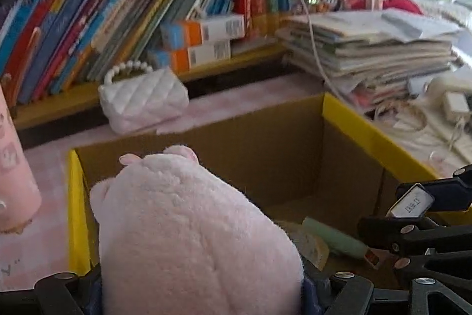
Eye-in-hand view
- Dragging both straight at the camera, does the pink plush toy reach it before the white quilted purse?
- yes
- Which side of centre, left or right, is the only one the part of the yellow cardboard box at column 369, row 128 is absent from?
- left
- Would a depth camera at this viewpoint give the white quilted purse a lesser depth reading than the pink plush toy?
- no
